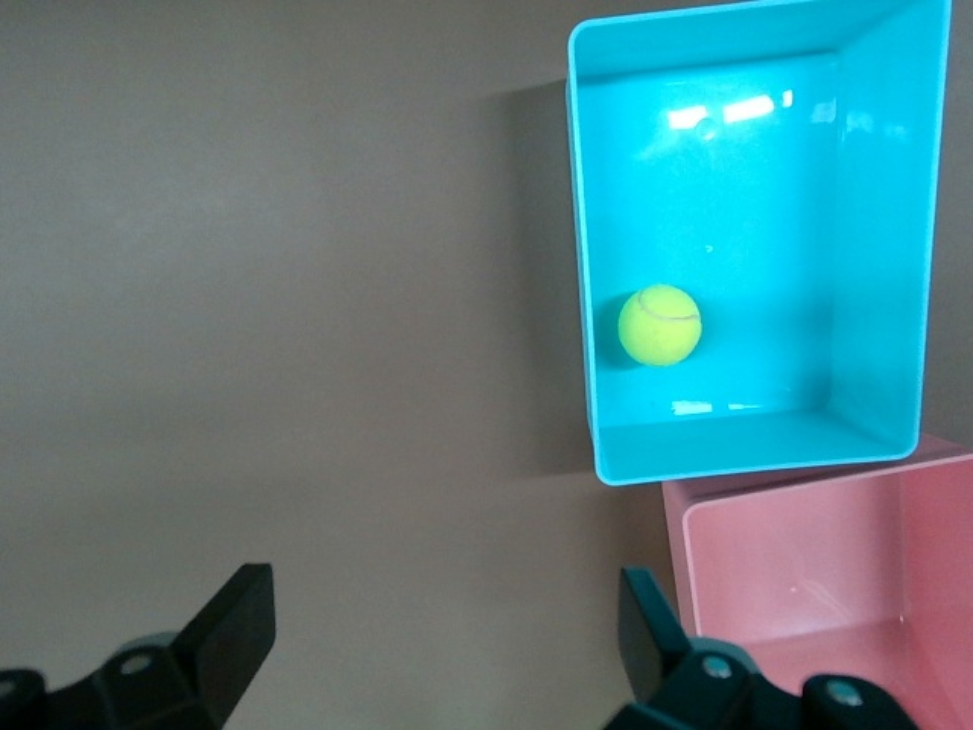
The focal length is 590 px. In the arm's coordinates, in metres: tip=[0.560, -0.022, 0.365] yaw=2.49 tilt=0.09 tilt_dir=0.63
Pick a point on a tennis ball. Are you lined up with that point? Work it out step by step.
Tennis ball: pixel (660, 327)
Where the gripper would land: (483, 354)
Error right in the picture ≈ 0.138 m
Error up in the picture ≈ 0.030 m
Picture right, in the arm's axes = (cos(yaw), sin(yaw)) = (cos(2.49), sin(2.49)) = (-0.795, 0.606)
Picture up, in the arm's axes = (-sin(yaw), cos(yaw)) = (-0.606, -0.795)
Move = error right * picture right + error up * picture up = 0.138 * (-0.795, 0.606) + 0.030 * (-0.606, -0.795) = (-0.128, 0.060) m
Target = tip + move = (0.560, -0.022) + (-0.128, 0.060) = (0.432, 0.038) m
Length of the move = sqrt((-0.128)^2 + 0.060^2) = 0.141 m
Lined up (within 0.02 m)? 0.141 >= 0.02, so no
